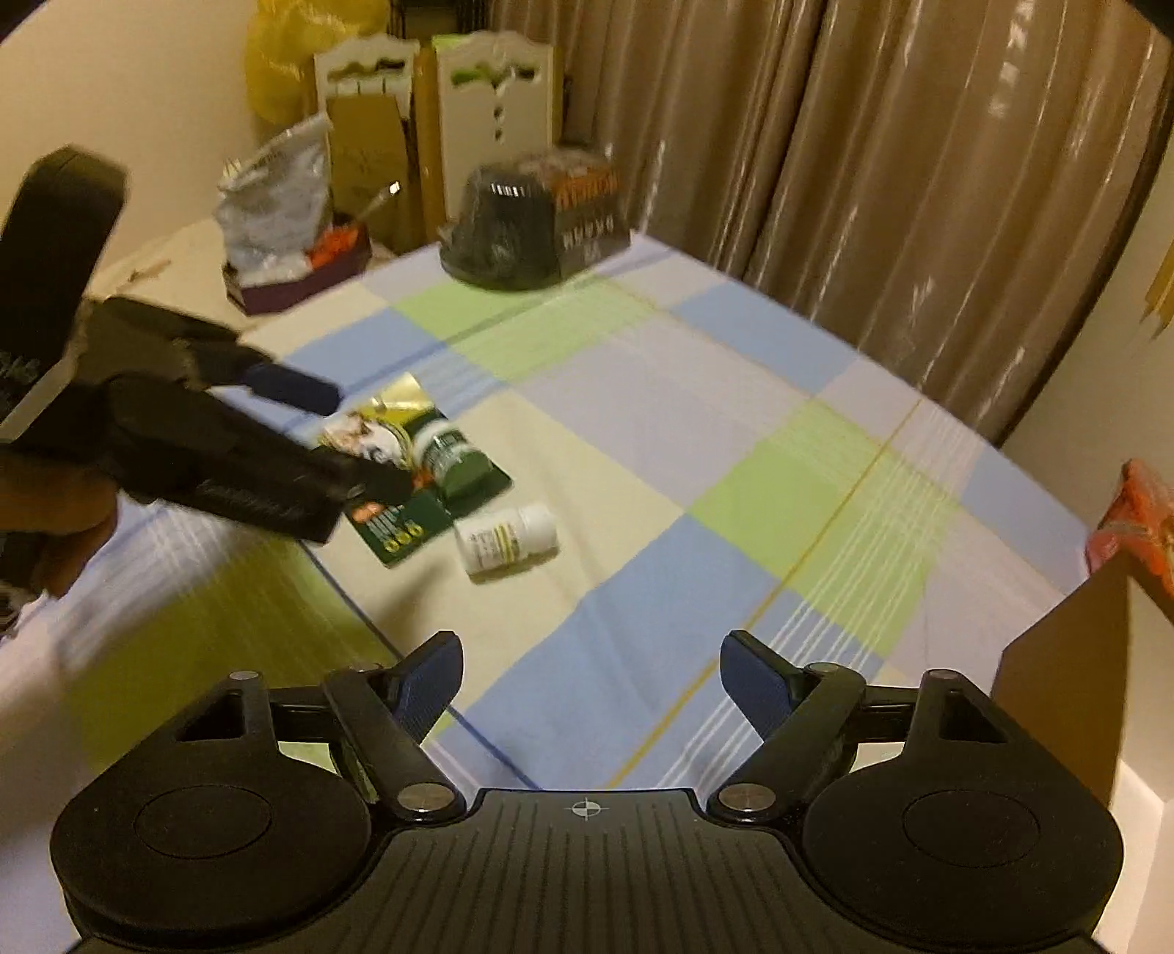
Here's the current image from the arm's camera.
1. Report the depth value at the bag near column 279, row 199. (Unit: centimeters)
81.8 cm.
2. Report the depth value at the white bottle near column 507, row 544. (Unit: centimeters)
25.3 cm.
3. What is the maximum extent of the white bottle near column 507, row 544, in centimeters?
4.8 cm.
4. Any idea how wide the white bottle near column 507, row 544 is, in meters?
0.026 m.
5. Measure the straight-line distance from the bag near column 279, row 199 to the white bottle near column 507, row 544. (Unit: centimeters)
100.0 cm.
